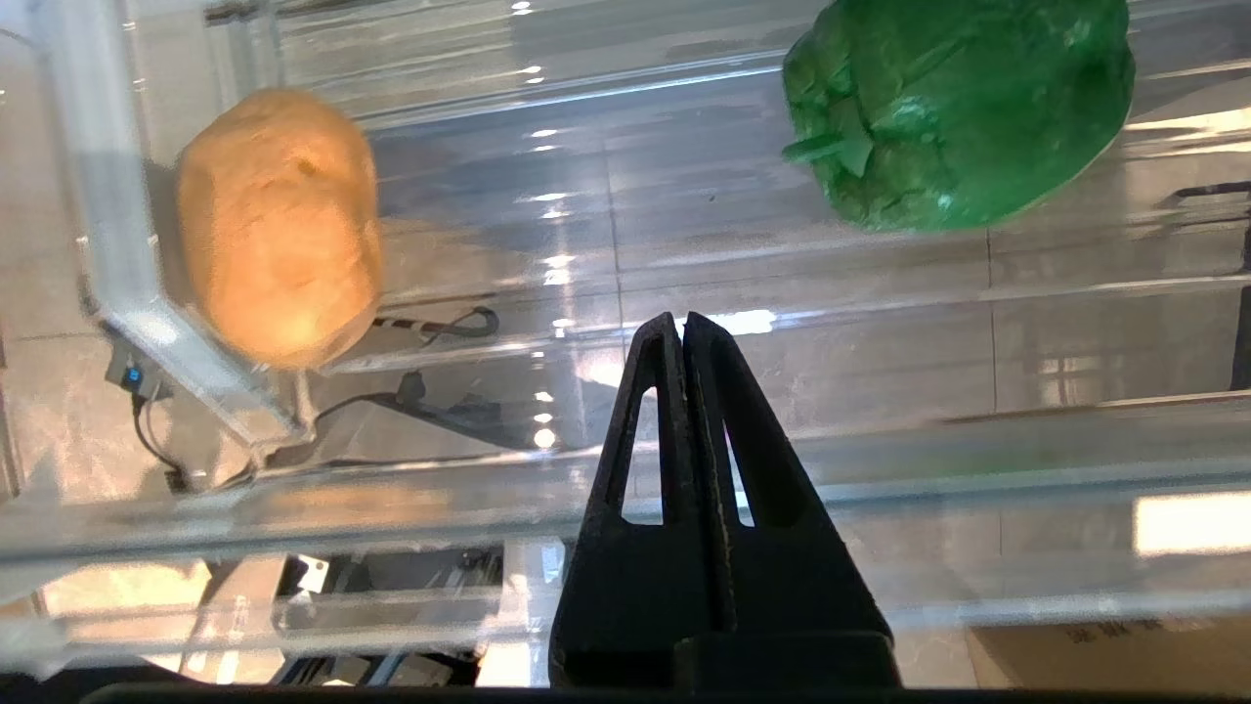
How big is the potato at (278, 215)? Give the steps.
Real size ≈ 9.1 cm
Opposite edges: (267, 88), (293, 370)
Size in the image = sqrt((293 - 267)^2 + (370 - 88)^2) = 283 px
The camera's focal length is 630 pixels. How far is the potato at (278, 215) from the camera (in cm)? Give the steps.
Distance = focal length * real size / size in the image = 630 * 9.1 / 283 = 20.3 cm
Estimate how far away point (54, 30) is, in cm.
20.7
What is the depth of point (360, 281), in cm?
21.6
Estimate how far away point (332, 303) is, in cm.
21.1
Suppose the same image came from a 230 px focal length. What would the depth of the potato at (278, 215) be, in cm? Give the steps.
Distance = focal length * real size / size in the image = 230 * 9.1 / 283 = 7.4 cm
